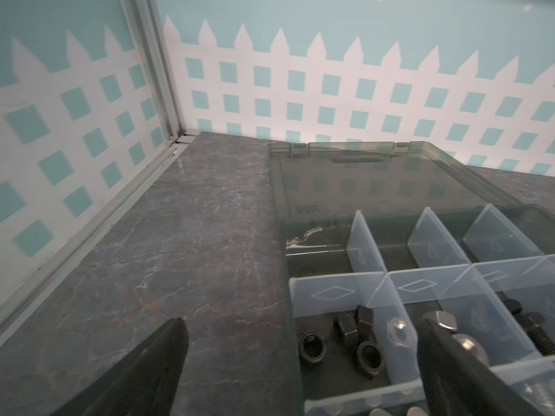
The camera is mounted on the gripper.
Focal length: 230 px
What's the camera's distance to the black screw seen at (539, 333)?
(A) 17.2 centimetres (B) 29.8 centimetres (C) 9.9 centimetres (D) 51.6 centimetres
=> A
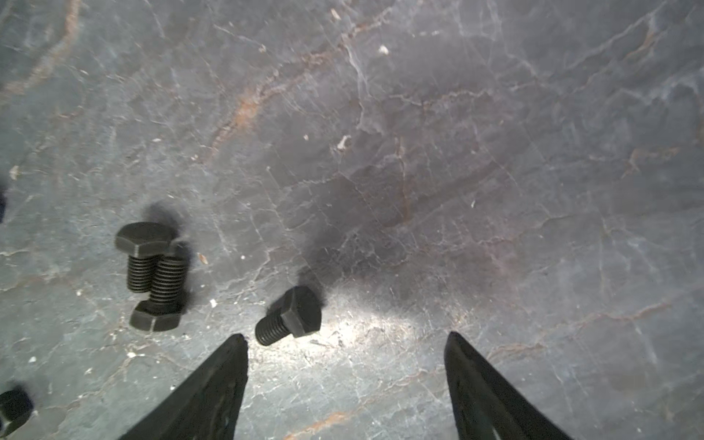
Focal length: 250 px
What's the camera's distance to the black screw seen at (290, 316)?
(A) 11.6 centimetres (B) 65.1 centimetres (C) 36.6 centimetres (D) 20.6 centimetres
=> A
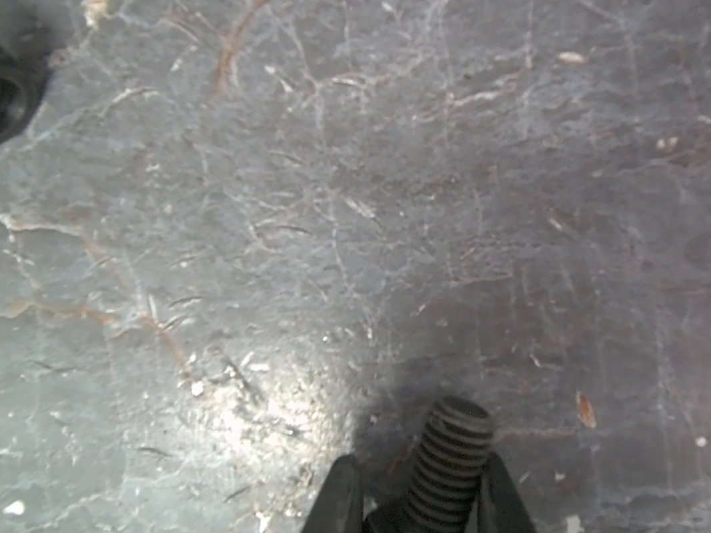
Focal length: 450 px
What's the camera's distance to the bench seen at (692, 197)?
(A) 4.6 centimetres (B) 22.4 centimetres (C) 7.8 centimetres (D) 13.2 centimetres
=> C
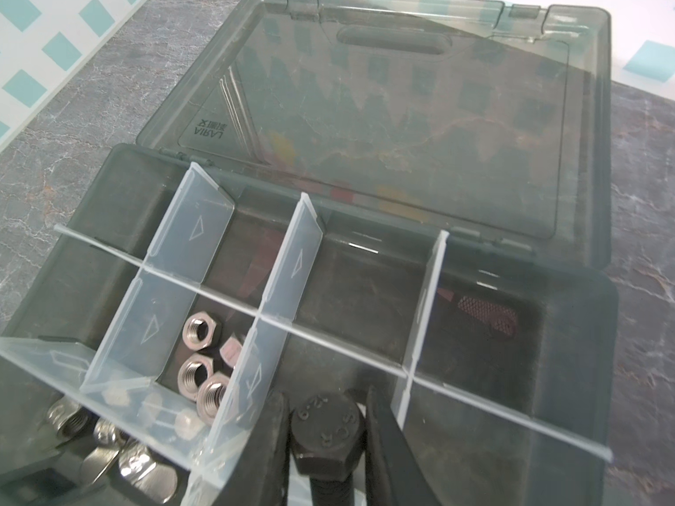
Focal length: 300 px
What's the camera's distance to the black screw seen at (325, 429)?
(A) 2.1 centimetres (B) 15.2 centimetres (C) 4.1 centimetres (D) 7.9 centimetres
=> D
